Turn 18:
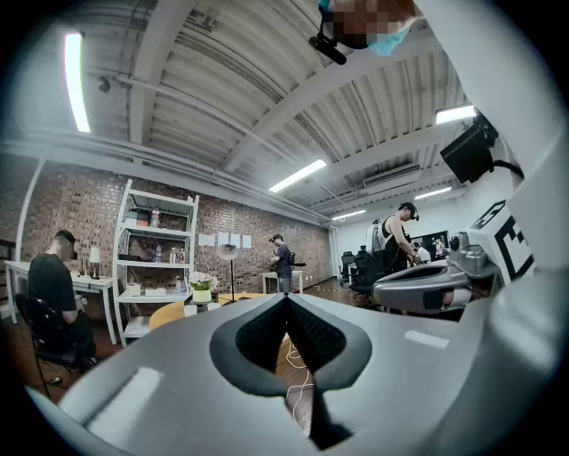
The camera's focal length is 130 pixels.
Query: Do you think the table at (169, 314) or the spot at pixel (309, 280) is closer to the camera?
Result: The table at (169, 314).
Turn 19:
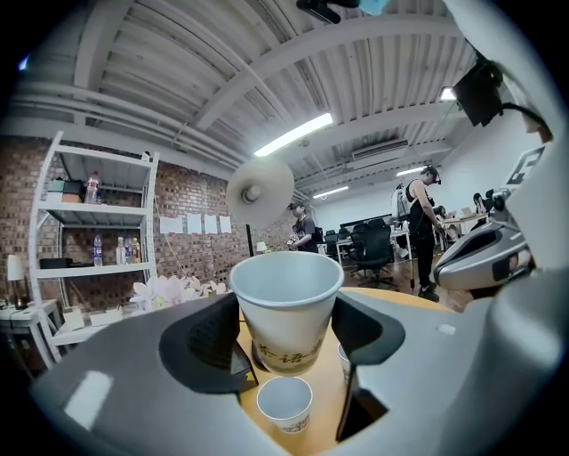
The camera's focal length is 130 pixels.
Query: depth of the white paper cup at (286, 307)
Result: Approximately 0.07 meters.
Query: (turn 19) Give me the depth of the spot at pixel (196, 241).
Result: 1.66 meters from the camera.
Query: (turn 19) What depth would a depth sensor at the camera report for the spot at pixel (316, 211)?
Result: About 5.26 meters.
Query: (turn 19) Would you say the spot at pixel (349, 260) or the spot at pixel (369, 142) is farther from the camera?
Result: The spot at pixel (349, 260) is the farther one.
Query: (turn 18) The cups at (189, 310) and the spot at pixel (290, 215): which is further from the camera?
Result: Farther: the spot at pixel (290, 215)
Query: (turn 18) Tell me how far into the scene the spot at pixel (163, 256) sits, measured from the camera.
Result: I'd estimate 1.67 meters.
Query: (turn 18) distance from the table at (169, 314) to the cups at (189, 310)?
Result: Straight line: 0.21 meters.
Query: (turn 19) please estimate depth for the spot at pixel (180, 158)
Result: 1.58 meters.
